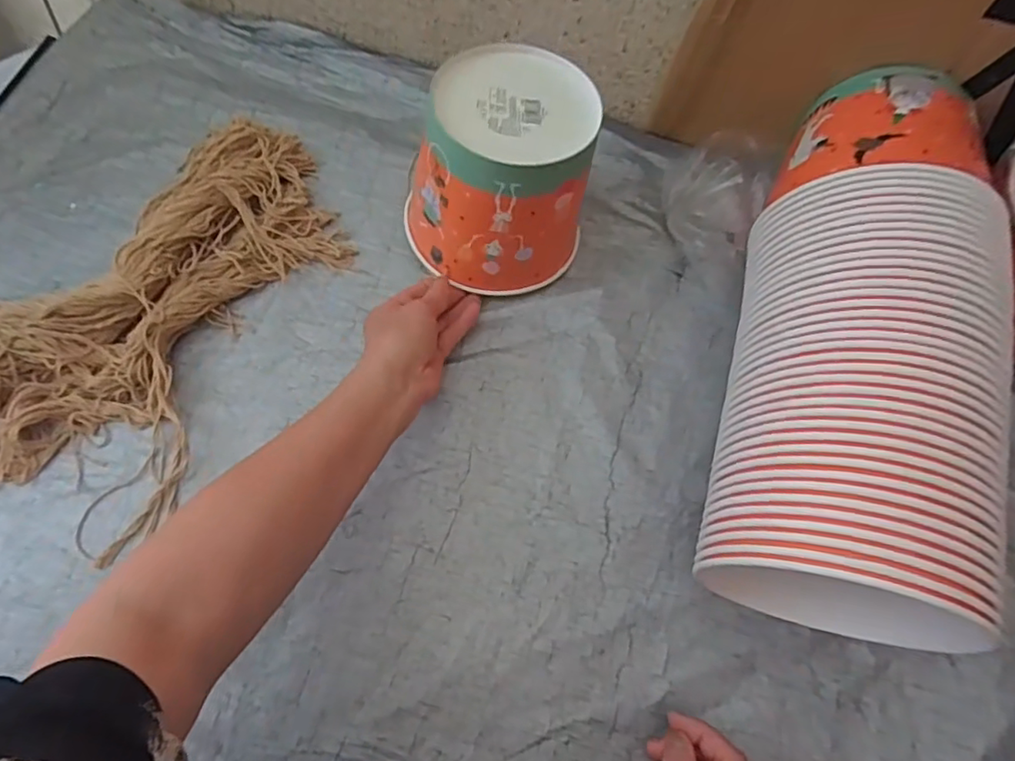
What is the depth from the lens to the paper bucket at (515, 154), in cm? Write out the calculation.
Opposite edges: (526, 45), (478, 294)
Actual span across the view ≈ 21.5 cm
Span in pixels = √((526 - 478)² + (294 - 45)²) = 254 px
Focal length ≈ 580 px
Distance from the camera = focal length · actual span / span in pixels = 580 · 21.5 / 254 = 49.1 cm
